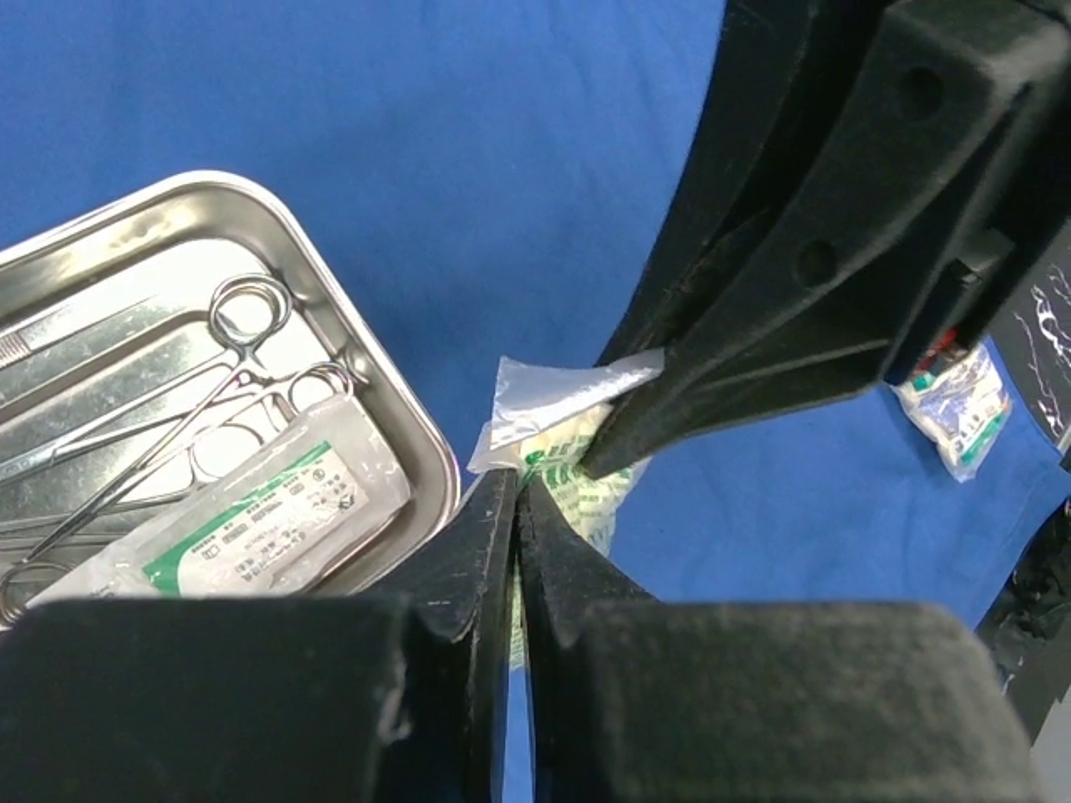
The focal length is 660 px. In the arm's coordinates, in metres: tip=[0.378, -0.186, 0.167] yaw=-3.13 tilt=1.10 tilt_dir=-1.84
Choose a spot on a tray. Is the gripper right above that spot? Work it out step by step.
Tray: at (121, 280)
Where the gripper would land: (515, 489)
Error right in the image ≈ -0.094 m
Error up in the image ≈ 0.080 m
Image right, in the arm's axes = (cos(yaw), sin(yaw)) = (cos(-3.13), sin(-3.13)) = (-1.000, -0.012)
Image up, in the arm's axes = (-sin(yaw), cos(yaw)) = (0.012, -1.000)
Move = error right × image right + error up × image up = -0.094 × (-1.000, -0.012) + 0.080 × (0.012, -1.000) = (0.095, -0.079) m
Goal = tip + move = (0.378, -0.186) + (0.095, -0.079) = (0.473, -0.265) m
Distance to move = √(0.095² + (-0.079)²) = 0.124 m
Lined up (within 0.02 m)? 0.124 ≥ 0.02, so no
